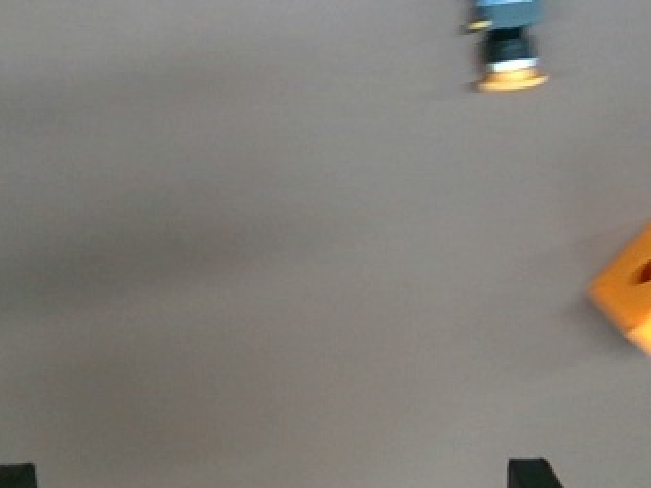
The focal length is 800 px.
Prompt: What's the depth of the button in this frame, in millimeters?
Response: About 467 millimetres

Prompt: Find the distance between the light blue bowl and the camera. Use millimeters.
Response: I'd need a view that shows the light blue bowl, and this one doesn't.

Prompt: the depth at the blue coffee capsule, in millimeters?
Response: This image doesn't seem to have a blue coffee capsule in it.

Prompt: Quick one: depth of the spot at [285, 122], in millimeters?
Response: About 508 millimetres

